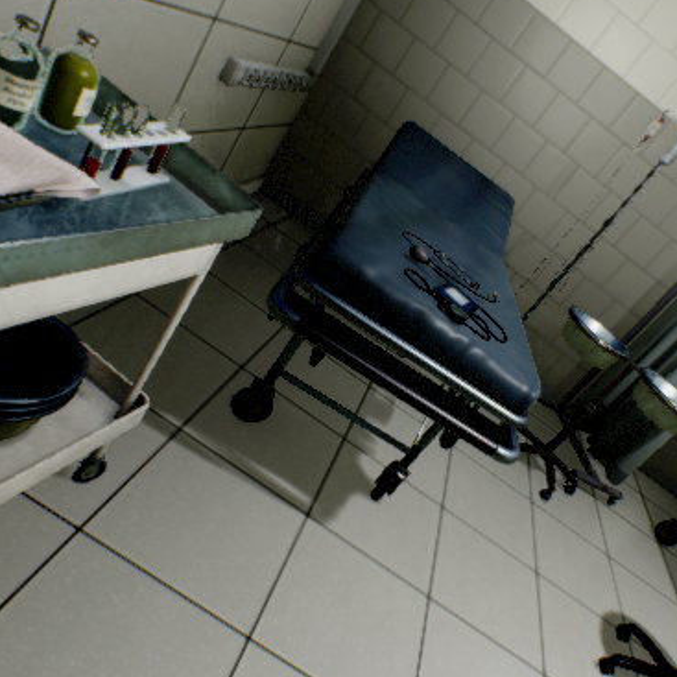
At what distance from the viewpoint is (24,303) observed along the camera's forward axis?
877 mm

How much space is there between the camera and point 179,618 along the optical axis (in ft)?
4.78

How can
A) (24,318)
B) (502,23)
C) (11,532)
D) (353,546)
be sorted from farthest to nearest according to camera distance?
(502,23) → (353,546) → (11,532) → (24,318)

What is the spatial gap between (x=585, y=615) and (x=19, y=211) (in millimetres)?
2482

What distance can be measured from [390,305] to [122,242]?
2.68 feet

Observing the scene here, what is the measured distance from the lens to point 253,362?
97.7 inches

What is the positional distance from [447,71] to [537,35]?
546mm

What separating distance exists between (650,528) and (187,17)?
3551 millimetres

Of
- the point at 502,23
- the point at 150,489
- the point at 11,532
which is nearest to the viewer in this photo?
the point at 11,532

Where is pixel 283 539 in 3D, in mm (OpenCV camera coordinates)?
(-160, 620, 1822)

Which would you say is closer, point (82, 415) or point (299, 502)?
point (82, 415)

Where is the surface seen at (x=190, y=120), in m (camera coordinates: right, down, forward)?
(-0.61, -0.92, 2.60)

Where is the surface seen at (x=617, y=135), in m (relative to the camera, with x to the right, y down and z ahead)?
(1.68, -1.21, 3.42)

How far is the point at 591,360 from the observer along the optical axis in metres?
2.81

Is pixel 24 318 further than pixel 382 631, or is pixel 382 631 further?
pixel 382 631

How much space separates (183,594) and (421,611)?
2.62ft

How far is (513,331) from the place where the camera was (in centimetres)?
191

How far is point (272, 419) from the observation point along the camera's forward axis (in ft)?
7.39

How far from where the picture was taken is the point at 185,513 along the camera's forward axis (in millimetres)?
1710

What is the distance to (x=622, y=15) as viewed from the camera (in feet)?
10.5

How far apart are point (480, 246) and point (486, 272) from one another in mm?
325

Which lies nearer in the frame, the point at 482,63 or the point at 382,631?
the point at 382,631

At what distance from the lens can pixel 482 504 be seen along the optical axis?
2588 mm
